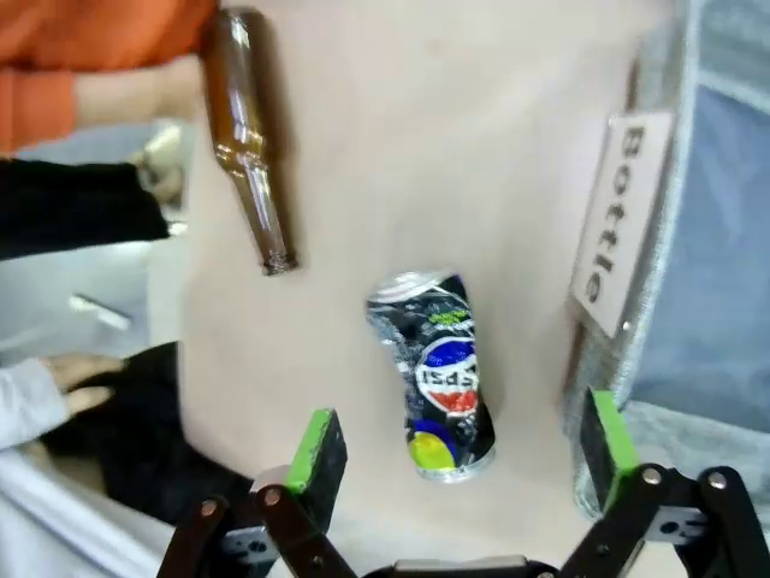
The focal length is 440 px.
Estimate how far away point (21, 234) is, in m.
0.833
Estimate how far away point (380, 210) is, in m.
0.284
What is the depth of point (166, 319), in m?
1.639
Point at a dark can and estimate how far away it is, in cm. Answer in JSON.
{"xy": [436, 369], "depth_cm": 24.9}
